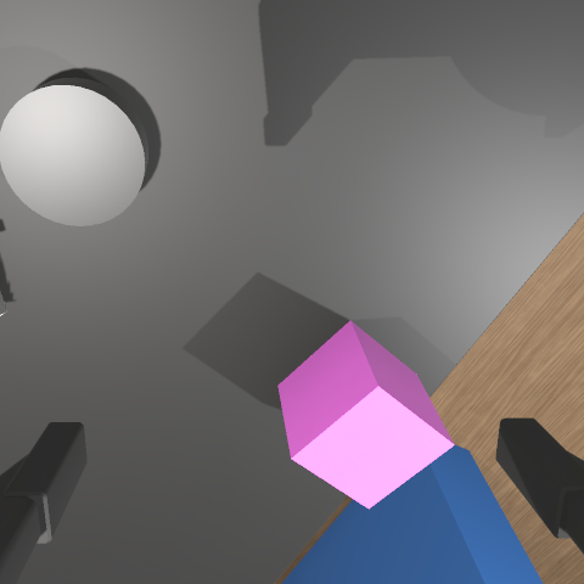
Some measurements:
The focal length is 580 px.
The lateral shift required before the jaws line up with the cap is 3.1 in to the left.
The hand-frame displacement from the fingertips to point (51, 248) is 4.0 in to the left, 0.3 in up and 6.3 in forward.
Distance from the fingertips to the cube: 5.9 in.
